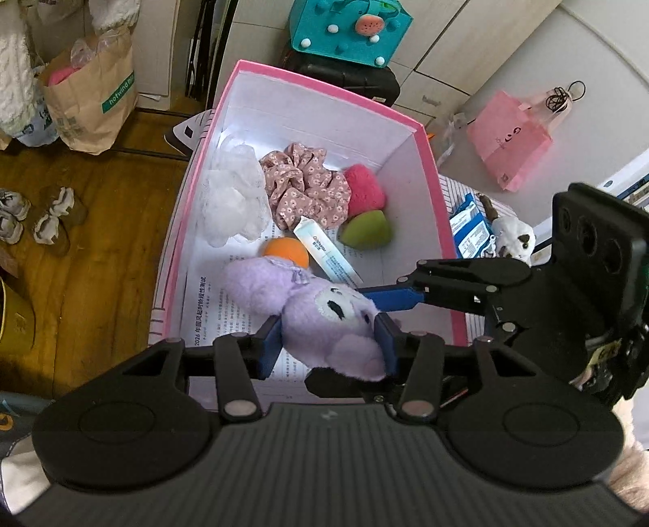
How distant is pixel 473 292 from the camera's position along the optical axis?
0.544 feet

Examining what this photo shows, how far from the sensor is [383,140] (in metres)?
0.312

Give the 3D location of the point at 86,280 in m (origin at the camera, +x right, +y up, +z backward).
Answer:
(-0.734, -0.090, -0.705)

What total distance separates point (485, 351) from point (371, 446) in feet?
0.191

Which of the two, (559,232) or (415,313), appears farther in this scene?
(415,313)

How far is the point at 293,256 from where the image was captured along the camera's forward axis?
24.9cm

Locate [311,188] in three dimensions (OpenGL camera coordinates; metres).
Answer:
(-0.016, 0.062, -0.298)

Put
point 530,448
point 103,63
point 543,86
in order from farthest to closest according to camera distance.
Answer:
point 543,86
point 103,63
point 530,448

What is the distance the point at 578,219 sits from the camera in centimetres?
12.2

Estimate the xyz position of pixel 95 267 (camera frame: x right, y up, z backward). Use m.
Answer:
(-0.713, -0.052, -0.733)

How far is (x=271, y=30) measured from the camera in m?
0.717

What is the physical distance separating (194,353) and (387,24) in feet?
2.713

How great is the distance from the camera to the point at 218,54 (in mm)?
606

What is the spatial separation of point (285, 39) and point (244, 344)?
94.3 cm

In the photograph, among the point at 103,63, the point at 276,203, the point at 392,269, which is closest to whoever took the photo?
the point at 276,203

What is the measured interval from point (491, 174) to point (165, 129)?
4.167ft

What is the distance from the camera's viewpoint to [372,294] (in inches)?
7.72

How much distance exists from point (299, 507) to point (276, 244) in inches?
8.82

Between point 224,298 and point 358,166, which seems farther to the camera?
point 358,166

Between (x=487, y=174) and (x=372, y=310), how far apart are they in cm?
109.4

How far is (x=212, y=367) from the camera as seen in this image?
0.291 feet

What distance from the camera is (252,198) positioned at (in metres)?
0.252

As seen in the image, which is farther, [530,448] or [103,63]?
[103,63]
